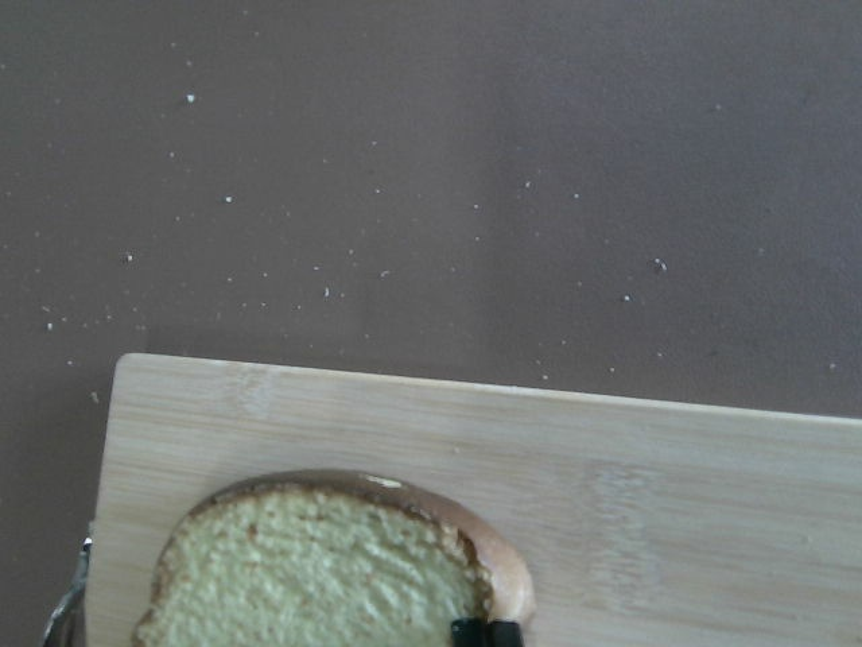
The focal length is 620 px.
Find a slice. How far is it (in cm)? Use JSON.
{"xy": [310, 558], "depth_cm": 16.5}
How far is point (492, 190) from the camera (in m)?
0.201
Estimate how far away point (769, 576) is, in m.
0.157
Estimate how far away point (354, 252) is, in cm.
21.0
